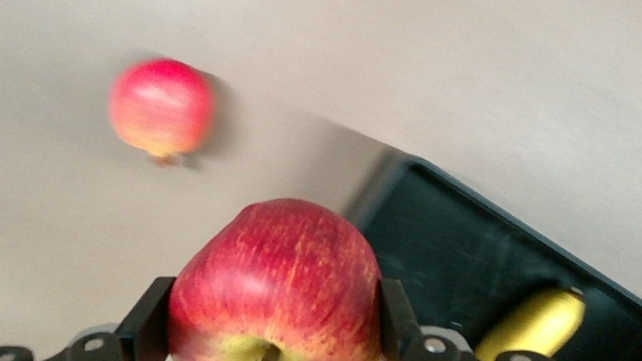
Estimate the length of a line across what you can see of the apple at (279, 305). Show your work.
True size ≈ 6.3 cm
Opposite edges: (169, 305), (378, 305)
Size in pixels = 378 - 169 = 209 px
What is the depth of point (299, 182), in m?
0.402
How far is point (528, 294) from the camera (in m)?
0.405
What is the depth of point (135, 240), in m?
0.420
